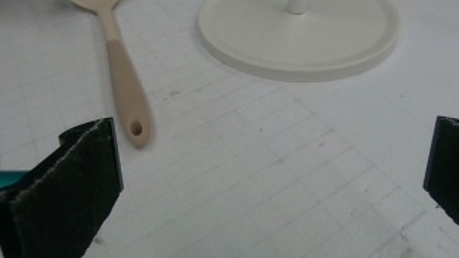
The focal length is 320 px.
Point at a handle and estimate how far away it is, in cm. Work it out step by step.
Position in the image: (130, 100)
Edges: (113, 97), (142, 89)
Size in pixels = √((142 − 113)² + (97 − 89)²) = 30 px
True size ≈ 2.3 cm
Distance from the camera = focal length × true size ÷ size in pixels = 320 × 2.3 ÷ 30 = 24.5 cm
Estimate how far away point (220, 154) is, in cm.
22.4
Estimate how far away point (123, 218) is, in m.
0.192
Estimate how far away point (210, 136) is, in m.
0.236
